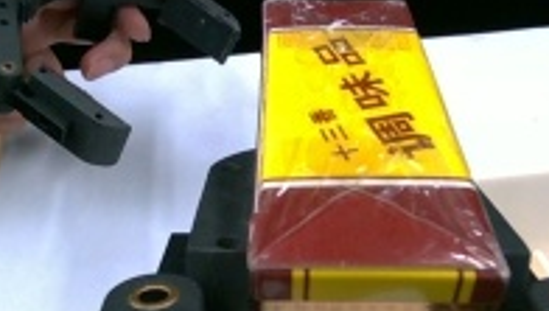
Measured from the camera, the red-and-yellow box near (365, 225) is 72 millimeters away.
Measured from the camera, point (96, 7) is 291 millimeters away.
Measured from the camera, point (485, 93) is 403 millimeters away.
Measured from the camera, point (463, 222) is 73 millimeters away.
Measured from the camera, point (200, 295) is 73 millimeters away.
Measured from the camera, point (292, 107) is 90 millimeters away.
